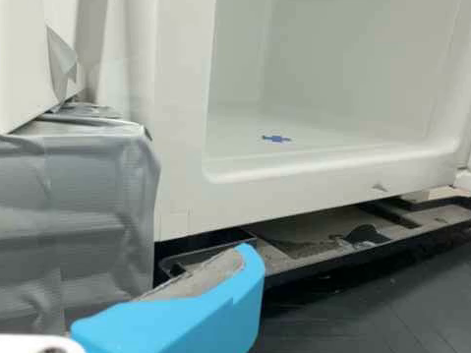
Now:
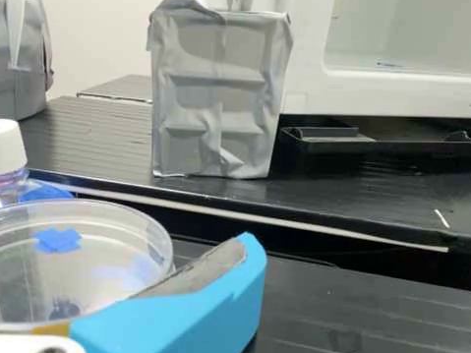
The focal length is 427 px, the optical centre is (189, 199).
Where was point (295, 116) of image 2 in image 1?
[175, 241]
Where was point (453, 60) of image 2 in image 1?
[331, 117]
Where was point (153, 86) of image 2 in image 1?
out of view
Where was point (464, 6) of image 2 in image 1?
[335, 60]
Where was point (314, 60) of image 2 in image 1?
[191, 168]
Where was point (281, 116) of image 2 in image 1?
[158, 245]
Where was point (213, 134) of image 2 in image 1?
[51, 315]
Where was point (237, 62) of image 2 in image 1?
[75, 206]
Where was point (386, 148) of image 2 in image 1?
[298, 275]
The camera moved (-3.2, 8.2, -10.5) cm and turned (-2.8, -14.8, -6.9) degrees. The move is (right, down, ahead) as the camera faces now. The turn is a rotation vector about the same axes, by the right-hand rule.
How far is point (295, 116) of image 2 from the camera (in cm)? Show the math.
Match in image 1: (175, 241)
Lens distortion: small
With the camera's turn undone = (175, 241) rotated by (2.8, 14.8, 6.9) degrees = (283, 225)
Disparity in y = 225 - 116 = 109 px
Pixels from centre = 225 - 199 = 26 px
Depth = (focal length · move down - pixels from centre · move ahead) / disparity = (427 · 8.2 - 26 · (-10.5)) / 109 = (3501.4 - (-273)) / 109 = 3774.4 / 109 = 34.6 cm
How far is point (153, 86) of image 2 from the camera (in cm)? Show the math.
Match in image 1: out of view, so can't triangulate
Estimated depth ≈ 28.8 cm
